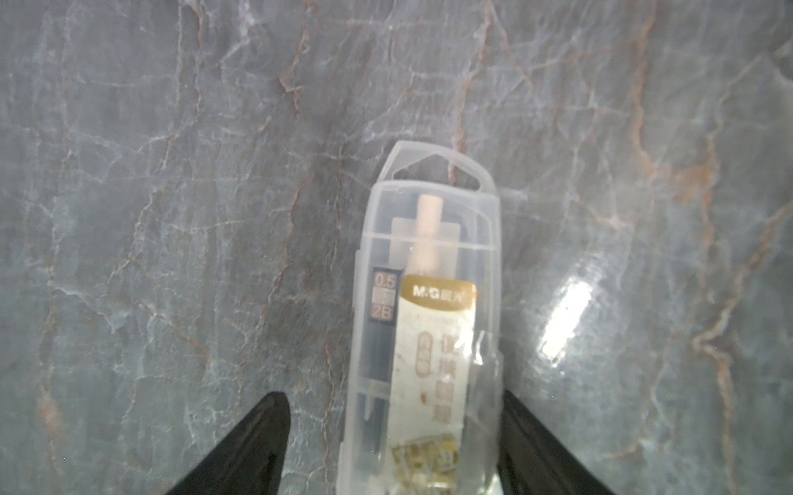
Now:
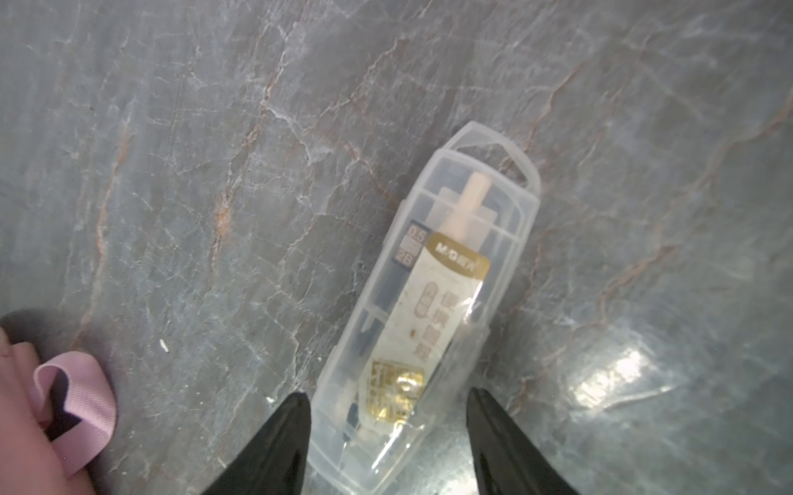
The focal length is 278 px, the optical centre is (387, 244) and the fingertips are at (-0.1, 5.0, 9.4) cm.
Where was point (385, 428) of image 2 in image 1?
out of view
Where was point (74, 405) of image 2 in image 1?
out of view
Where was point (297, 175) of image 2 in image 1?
[107, 346]
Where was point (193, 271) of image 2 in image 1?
[37, 478]
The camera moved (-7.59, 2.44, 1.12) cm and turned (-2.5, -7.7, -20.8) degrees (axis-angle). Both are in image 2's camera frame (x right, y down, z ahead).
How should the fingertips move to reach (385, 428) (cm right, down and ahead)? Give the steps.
Match in image 1: out of view, so can't triangulate
Depth ≈ 11.1 cm
Right of the camera ≈ -0.1 cm
Down from the camera ≈ 6.9 cm
Offset = (right, down, depth) - fingertips = (-0.1, 6.9, 11.1) - (-0.1, 5.0, 9.4) = (0.0, 1.9, 1.7) cm
Would the fingertips close on that exact spot? no
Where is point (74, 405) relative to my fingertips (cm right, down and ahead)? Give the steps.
Match in image 1: out of view, so can't triangulate
Depth ≈ 16.9 cm
Right of the camera ≈ -19.1 cm
Down from the camera ≈ 9.2 cm
Offset = (right, down, depth) - fingertips = (-19.1, 9.2, 16.9) - (-0.1, 5.0, 9.4) = (-19.0, 4.2, 7.5) cm
Would the fingertips close on that exact spot? no
